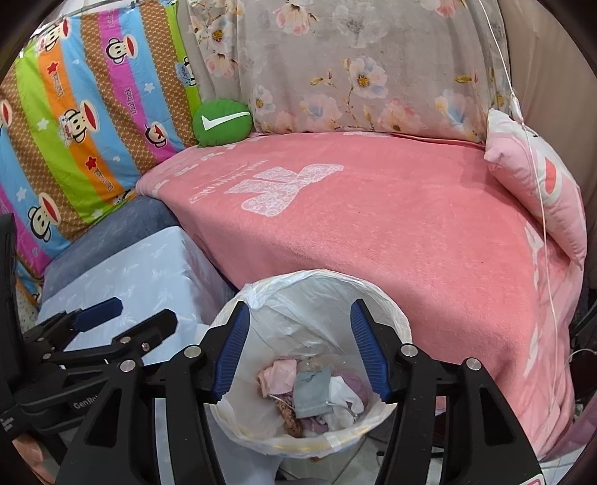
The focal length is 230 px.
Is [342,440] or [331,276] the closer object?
[342,440]

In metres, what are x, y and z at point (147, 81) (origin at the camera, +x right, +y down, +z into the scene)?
(-0.776, -0.863, 0.737)

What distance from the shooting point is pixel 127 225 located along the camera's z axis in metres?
0.71

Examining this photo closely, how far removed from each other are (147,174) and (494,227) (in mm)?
1356

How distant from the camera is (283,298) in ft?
1.14

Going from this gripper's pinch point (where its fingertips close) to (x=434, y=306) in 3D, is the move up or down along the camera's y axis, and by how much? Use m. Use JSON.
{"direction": "down", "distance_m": 0.030}

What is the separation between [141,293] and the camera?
37.8cm

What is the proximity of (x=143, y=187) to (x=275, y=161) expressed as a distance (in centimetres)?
73.0

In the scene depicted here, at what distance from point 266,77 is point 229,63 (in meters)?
0.27

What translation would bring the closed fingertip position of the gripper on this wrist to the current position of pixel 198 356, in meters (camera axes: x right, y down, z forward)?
(-0.040, 0.004, -0.053)

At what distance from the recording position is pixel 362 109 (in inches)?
29.87

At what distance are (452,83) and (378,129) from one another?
1.204 ft

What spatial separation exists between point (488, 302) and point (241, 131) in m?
1.30

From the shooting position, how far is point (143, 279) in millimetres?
410

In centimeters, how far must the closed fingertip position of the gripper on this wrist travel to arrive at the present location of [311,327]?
27.2

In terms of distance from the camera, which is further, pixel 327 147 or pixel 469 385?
pixel 327 147

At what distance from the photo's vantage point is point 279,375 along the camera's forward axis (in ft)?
1.22

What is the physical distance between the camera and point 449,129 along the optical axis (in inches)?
23.19

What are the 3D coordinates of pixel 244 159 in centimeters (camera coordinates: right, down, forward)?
(-20.5, -33.5, 78.7)

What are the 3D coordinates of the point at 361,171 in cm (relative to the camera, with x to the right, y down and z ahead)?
(14.9, -19.3, 52.4)

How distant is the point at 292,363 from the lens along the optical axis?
0.40 metres

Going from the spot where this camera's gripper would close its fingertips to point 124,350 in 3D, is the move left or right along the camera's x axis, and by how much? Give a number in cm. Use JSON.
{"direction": "left", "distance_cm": 8.6}

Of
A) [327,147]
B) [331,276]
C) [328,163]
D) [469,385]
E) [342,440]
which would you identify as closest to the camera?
[469,385]

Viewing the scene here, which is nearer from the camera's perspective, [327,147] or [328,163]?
[328,163]

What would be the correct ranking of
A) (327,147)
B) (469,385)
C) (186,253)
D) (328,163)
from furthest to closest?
1. (327,147)
2. (328,163)
3. (186,253)
4. (469,385)

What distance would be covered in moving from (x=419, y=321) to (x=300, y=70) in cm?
99.9

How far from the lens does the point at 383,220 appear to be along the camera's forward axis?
1.193 feet
